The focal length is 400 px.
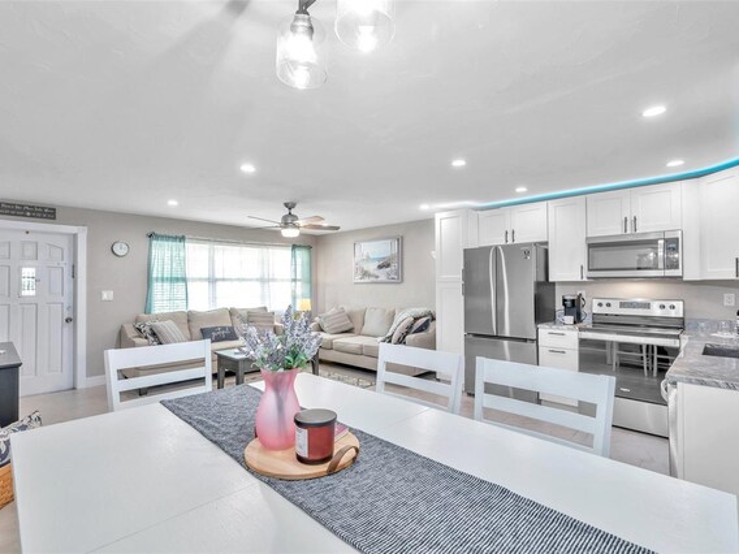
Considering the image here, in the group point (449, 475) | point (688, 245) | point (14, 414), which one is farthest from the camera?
point (688, 245)

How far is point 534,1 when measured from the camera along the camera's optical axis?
138 centimetres

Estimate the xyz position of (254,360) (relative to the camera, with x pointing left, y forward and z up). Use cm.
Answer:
(36, 122, -26)

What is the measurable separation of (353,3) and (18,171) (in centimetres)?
367

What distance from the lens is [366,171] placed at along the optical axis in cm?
335

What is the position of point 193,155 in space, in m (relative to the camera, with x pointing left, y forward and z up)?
(1.30, 2.91, 0.90)

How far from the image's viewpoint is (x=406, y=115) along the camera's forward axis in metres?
2.26

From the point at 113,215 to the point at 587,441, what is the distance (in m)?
5.89

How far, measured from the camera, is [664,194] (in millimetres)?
3527

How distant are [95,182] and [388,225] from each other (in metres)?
4.00

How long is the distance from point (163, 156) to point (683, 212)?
168 inches

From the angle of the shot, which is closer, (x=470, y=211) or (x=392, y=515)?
(x=392, y=515)

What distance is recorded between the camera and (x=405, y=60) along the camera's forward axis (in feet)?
5.61

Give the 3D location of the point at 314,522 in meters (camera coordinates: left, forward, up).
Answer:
(0.12, 0.87, -0.54)

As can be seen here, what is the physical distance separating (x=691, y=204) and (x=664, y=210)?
191mm

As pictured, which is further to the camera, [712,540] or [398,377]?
[398,377]

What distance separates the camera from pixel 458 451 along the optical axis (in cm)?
123

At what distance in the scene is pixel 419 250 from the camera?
6.05m

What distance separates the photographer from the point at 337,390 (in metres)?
1.89

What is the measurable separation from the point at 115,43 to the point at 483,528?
2.08 m

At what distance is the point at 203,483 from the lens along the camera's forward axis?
103 centimetres

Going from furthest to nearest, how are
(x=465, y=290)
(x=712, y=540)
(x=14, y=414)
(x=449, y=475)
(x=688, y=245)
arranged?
(x=465, y=290) > (x=688, y=245) > (x=14, y=414) > (x=449, y=475) > (x=712, y=540)

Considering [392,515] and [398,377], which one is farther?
[398,377]
